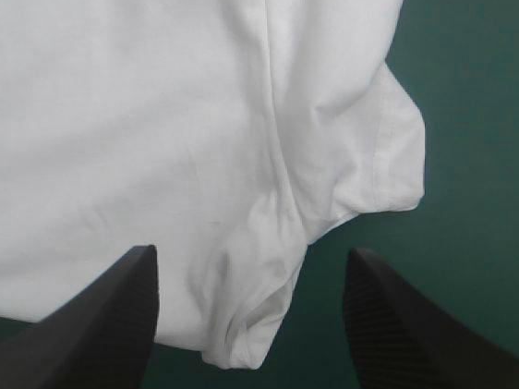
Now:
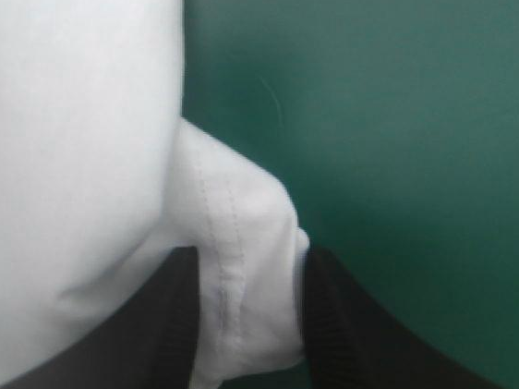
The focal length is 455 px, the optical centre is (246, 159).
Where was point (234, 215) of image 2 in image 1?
[400, 119]
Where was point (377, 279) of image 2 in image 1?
[464, 179]
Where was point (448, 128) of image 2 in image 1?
out of view
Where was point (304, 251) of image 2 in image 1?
[429, 151]
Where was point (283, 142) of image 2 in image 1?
[432, 91]
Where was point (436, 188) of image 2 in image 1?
[509, 135]
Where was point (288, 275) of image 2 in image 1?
[419, 159]
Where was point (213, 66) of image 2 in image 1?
[408, 45]
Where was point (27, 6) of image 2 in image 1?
out of view
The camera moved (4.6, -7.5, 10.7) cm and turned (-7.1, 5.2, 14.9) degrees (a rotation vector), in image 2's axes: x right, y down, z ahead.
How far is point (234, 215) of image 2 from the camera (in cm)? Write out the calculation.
In image 1: (400, 119)
Lens distortion: small
Corrected for the turn = (400, 119) rotated by (7.1, -5.2, -14.9) degrees = (336, 30)
Disparity in y = 30 - 215 = -185 px
Pixels from centre = 30 - 159 = -129 px
Depth = (focal length * move down - pixels from centre * move ahead) / disparity = (455 * (-7.5) - (-129) * 10.7) / (-185) = (-3412.5 - (-1380.3)) / (-185) = -2032.2 / (-185) = 11.0 cm
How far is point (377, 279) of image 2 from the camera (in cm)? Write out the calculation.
In image 1: (464, 179)
Lens distortion: small
Corrected for the turn = (464, 179) rotated by (7.1, -5.2, -14.9) degrees = (408, 73)
Disparity in y = 73 - 279 = -206 px
Pixels from centre = 73 - 159 = -86 px
Depth = (focal length * move down - pixels from centre * move ahead) / disparity = (455 * (-7.5) - (-86) * 10.7) / (-206) = (-3412.5 - (-920.2)) / (-206) = -2492.3 / (-206) = 12.1 cm
